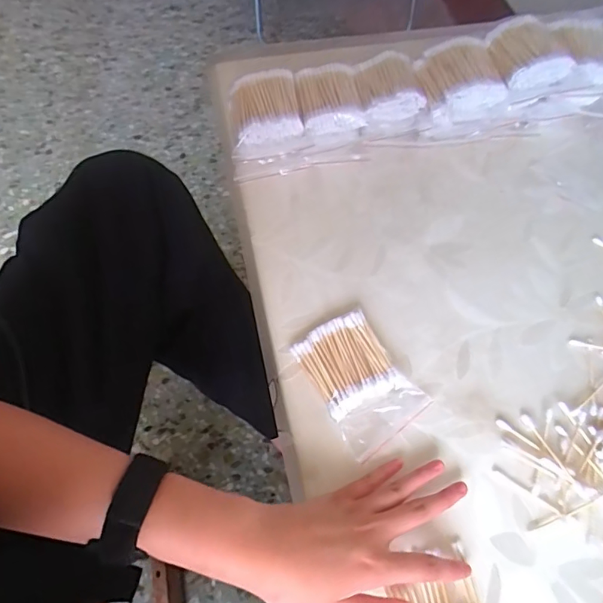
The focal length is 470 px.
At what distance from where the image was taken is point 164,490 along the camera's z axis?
287 mm

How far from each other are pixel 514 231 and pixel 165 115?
89.2 cm

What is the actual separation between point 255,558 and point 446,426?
183mm

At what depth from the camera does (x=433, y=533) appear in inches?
13.52

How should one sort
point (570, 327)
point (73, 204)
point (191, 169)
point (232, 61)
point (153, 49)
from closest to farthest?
1. point (570, 327)
2. point (73, 204)
3. point (232, 61)
4. point (191, 169)
5. point (153, 49)

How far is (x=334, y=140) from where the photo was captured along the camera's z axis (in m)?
0.480

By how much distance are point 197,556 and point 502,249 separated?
370mm

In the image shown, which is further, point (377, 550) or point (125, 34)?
point (125, 34)

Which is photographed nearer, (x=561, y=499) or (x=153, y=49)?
(x=561, y=499)

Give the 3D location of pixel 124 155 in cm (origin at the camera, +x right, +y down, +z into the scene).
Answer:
(-17.8, -14.7, 47.7)

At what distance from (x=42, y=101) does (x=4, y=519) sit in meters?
1.113

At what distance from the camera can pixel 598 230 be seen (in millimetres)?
470

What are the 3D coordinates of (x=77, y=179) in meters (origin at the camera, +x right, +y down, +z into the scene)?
(-0.219, -0.120, 0.462)

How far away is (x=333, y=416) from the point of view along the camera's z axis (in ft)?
1.221

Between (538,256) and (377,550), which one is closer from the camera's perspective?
(377,550)

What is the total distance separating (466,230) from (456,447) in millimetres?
210

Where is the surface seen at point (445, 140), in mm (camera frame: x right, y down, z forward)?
(151, -168, 494)

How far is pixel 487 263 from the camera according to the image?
449mm

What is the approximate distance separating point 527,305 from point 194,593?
59.1cm

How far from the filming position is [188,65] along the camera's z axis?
1172mm

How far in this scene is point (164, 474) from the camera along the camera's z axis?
0.298 m

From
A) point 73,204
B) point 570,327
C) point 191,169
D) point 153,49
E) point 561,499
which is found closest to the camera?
point 561,499

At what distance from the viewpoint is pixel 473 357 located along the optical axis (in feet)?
1.338
